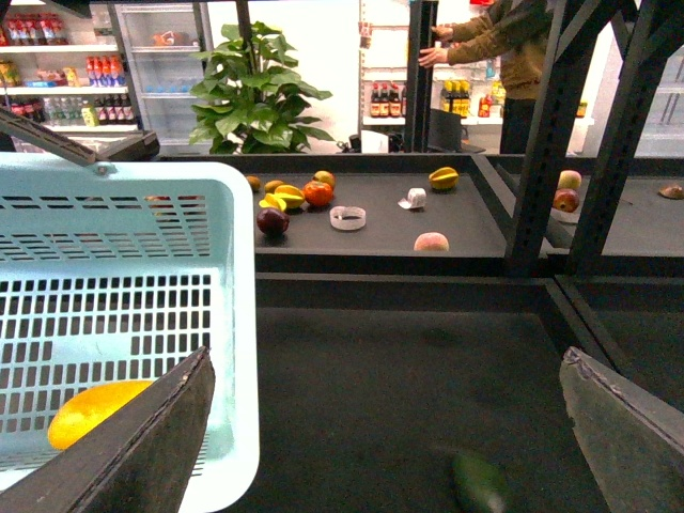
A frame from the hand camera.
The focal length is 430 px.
- Are the camera and the surface at (184, 204) separated by more than 90 centimeters? (yes/no)
- no
- Distance from camera: which is greater, the surface at (335, 434) or the basket at (237, 322)?
- the surface at (335, 434)
- The surface at (122, 187) and the surface at (441, 246): which is further from the camera?
- the surface at (441, 246)
- If I'm looking through this camera, how far away is the surface at (5, 292)? Round it.
- 50 centimeters
- Find the depth of the surface at (206, 390). Round it.
- 9 centimeters
